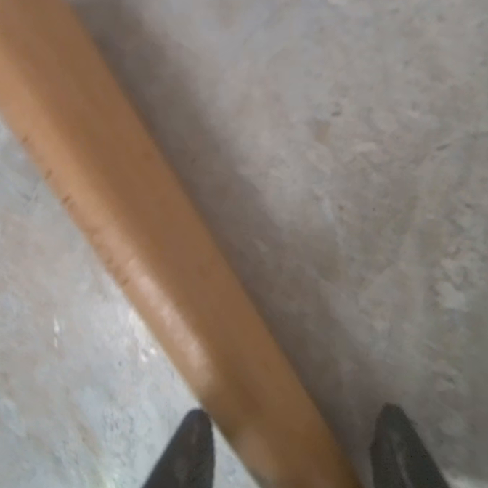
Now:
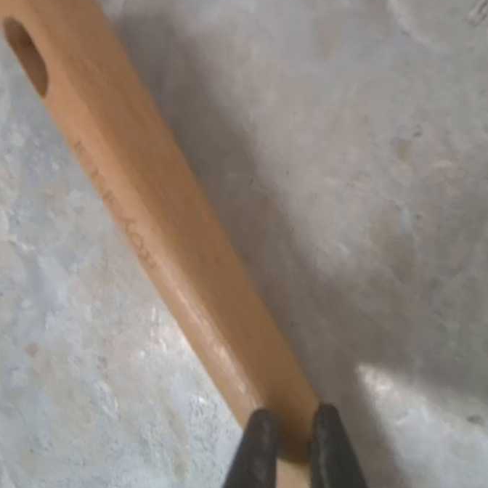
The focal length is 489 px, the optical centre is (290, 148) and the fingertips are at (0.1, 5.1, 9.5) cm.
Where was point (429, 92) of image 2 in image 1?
[348, 63]
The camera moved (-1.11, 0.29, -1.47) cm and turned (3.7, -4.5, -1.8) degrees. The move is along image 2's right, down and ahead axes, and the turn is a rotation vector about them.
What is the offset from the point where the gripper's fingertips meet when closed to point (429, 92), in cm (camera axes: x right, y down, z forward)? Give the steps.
Match in image 1: (348, 63)
Lens distortion: small
With the camera's turn undone = (348, 63) rotated by (-3.7, 4.5, 1.8) degrees = (389, 97)
Parallax in x = 389 - 429 = -40 px
Pixels from centre = 389 - 290 = 99 px
Depth = (focal length * move right - pixels from centre * move ahead) / parallax = (489 * (-1.11) - 99 * (-1.47)) / (-40) = (-542.79 - (-145.53)) / (-40) = -397.26 / (-40) = 9.9 cm
Right of the camera = (x - centre x) * depth / focal length = (429 - 290) * 9.9 / 489 = 2.8 cm
Down from the camera = (y - centre y) * depth / focal length = (92 - 148) * 9.9 / 489 = -1.1 cm
Offset = (right, down, depth) - fingertips = (2.8, -1.1, 9.9) - (0.1, 5.1, 9.5) = (2.7, -6.2, 0.4) cm
Between the fingers? no
